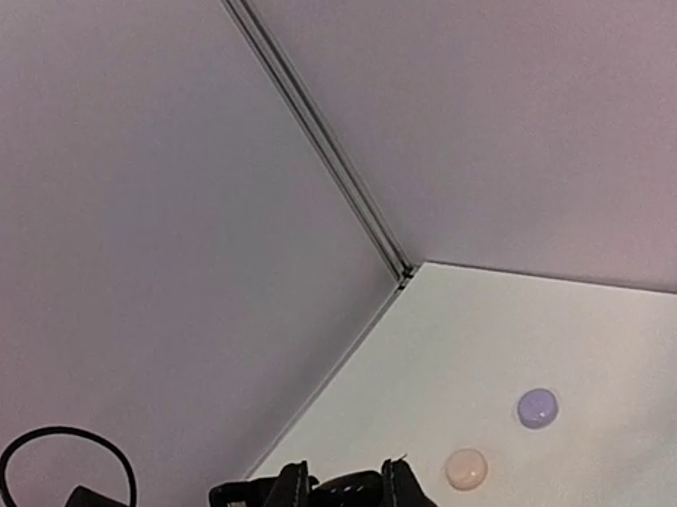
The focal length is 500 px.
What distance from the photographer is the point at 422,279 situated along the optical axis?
0.862 m

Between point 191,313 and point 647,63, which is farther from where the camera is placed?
point 191,313

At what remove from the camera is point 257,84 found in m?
0.732

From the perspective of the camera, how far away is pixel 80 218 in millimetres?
584

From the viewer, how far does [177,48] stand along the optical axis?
25.26 inches

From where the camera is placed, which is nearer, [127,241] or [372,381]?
[127,241]

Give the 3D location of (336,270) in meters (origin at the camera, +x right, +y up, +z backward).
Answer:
(-0.004, -0.030, -0.865)

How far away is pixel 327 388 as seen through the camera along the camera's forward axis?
0.779 m

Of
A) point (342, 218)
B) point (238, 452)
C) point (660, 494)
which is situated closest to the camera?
point (660, 494)

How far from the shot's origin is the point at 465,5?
1.558 ft

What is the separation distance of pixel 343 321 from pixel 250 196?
28.8 cm

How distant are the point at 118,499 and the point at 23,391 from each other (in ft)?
0.723

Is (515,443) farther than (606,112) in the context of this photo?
Yes

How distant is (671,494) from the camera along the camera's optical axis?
0.380 metres

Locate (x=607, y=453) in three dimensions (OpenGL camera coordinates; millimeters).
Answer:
(293, -222, -457)

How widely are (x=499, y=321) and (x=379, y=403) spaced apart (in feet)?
0.688

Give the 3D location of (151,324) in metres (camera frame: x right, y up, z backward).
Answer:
(-0.262, -0.102, -0.661)

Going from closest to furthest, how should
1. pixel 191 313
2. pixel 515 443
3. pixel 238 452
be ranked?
pixel 515 443, pixel 191 313, pixel 238 452

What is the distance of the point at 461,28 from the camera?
50.1cm

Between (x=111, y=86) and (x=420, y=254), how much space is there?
0.587 metres

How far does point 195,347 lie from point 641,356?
0.609 metres

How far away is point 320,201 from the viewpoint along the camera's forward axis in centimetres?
82.9

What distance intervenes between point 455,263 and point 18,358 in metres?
0.694
